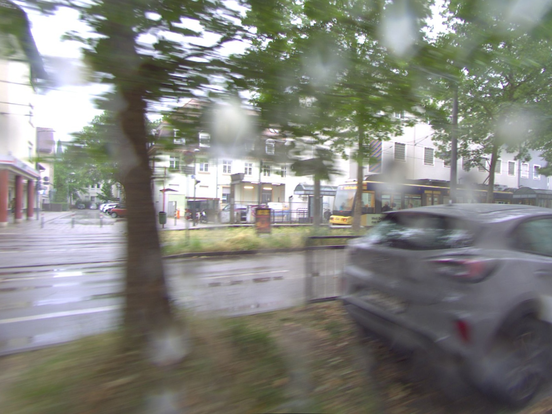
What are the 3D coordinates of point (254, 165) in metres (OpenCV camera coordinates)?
(-0.25, -0.45, 3.90)

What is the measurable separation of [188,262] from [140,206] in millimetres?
7689

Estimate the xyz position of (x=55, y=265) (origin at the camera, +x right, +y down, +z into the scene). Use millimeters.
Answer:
(-5113, 1301, 8186)

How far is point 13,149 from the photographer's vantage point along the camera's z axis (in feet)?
71.3

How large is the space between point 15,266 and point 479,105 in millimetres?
9564

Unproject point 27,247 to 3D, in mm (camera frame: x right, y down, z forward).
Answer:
(-7935, 1255, 11305)

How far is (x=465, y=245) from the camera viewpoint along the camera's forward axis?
2.60m

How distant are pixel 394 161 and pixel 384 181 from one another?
12364 millimetres

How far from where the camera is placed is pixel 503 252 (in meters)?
2.60

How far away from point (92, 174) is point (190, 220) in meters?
7.35

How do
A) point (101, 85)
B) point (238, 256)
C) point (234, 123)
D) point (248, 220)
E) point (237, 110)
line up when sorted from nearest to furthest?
point (101, 85) < point (237, 110) < point (234, 123) < point (238, 256) < point (248, 220)

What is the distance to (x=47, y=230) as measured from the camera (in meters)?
17.9

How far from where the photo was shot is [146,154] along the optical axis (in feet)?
9.23

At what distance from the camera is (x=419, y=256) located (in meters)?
2.62

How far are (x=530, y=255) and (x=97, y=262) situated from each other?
8.87m

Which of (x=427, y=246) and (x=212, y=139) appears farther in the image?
(x=212, y=139)

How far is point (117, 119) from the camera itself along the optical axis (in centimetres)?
271

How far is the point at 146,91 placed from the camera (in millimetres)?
2522

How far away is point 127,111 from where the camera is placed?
108 inches

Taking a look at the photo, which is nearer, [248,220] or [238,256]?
[238,256]

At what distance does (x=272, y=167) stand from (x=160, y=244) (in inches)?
66.5

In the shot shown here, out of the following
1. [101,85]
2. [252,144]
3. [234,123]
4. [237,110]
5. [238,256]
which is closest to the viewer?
[101,85]

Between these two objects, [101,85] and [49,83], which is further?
[49,83]
